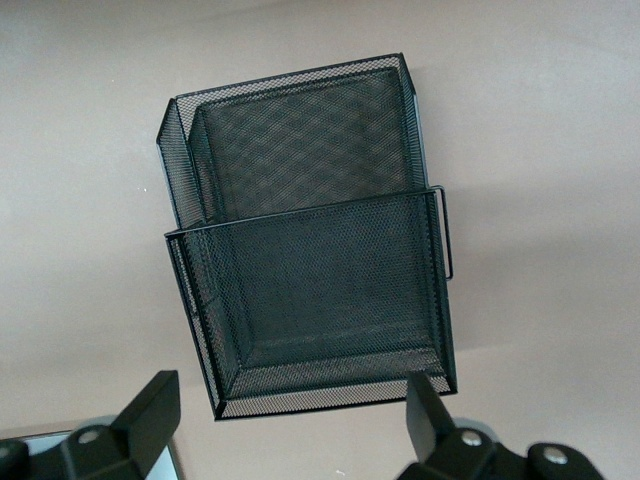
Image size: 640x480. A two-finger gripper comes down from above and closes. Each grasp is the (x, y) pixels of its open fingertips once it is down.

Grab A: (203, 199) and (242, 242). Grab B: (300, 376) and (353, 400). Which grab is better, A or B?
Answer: A

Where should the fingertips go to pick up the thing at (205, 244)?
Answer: [[258, 202], [270, 228]]

